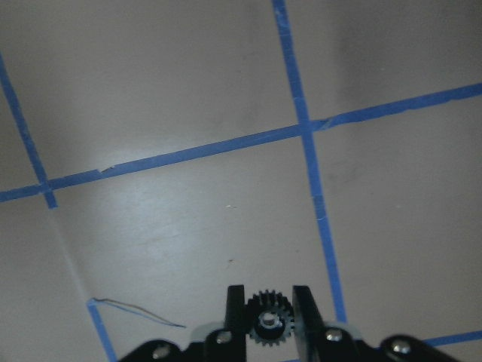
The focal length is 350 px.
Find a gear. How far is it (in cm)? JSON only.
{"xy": [269, 309], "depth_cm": 14.4}
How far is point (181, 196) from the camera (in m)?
0.325
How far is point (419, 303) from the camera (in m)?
0.343
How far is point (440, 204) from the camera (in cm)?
31.6
